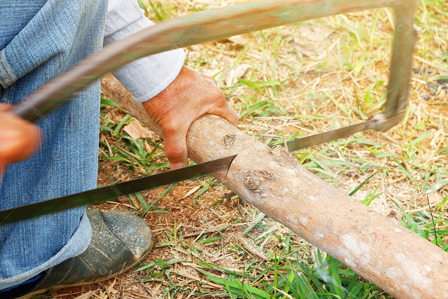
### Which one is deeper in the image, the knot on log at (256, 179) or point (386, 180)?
point (386, 180)

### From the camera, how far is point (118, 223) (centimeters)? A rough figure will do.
100

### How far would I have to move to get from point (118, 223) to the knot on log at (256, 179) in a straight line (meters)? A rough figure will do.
0.32

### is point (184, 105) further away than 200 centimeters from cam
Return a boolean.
False

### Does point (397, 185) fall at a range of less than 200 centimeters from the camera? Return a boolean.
True

